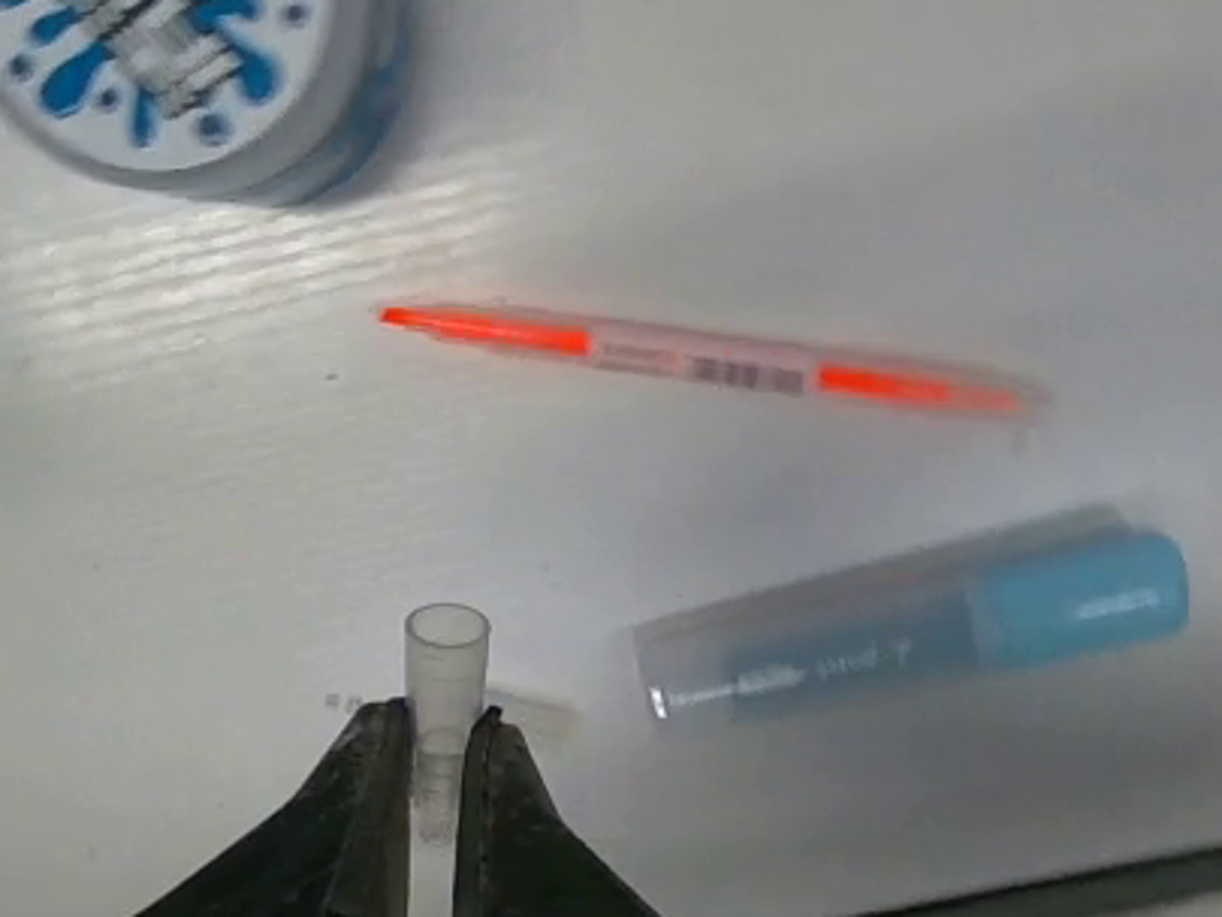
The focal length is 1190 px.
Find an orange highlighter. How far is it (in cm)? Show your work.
Pixel: (740, 363)
Endpoints: (383, 322), (1043, 396)
Apparent size = √((1043 − 383)² + (396 − 322)²) = 664 px
Actual size ≈ 14.5 cm
Distance = focal length × actual size / apparent size = 1190 × 14.5 / 664 = 26.0 cm
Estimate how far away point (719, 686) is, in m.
0.269
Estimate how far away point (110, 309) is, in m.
0.261
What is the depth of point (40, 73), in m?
0.184
